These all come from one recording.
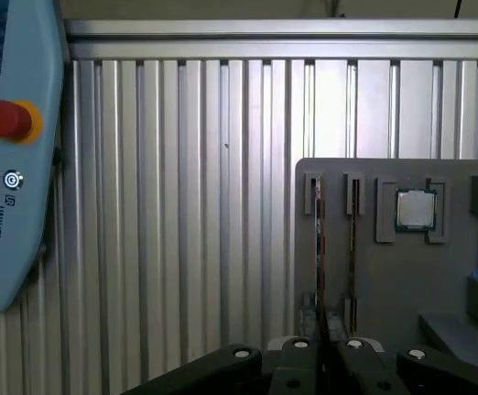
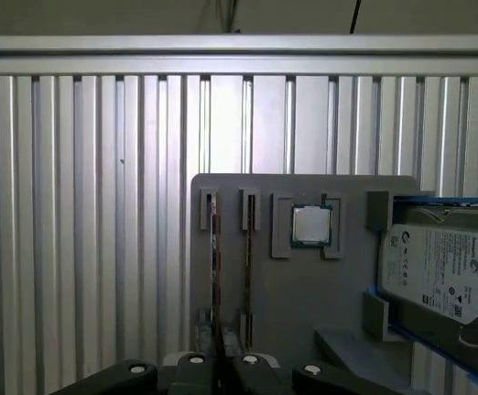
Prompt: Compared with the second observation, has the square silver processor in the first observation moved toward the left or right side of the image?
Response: right

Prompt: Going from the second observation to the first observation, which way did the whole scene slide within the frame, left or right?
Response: right

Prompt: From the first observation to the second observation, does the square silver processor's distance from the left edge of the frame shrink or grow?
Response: shrink

